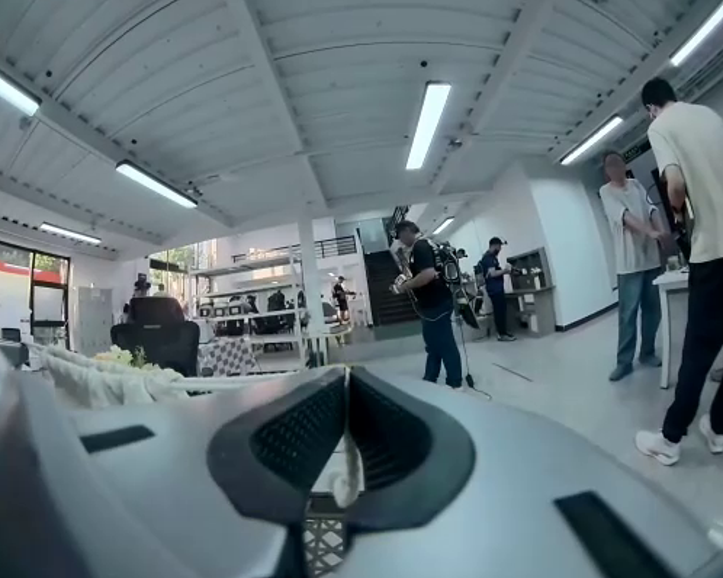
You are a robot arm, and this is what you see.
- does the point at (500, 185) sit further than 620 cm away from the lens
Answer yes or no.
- No
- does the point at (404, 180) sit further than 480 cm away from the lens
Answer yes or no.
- No
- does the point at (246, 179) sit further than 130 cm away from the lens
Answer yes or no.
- Yes
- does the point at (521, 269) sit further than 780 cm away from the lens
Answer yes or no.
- No
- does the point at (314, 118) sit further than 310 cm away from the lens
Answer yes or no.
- No
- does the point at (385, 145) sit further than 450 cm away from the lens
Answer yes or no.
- No
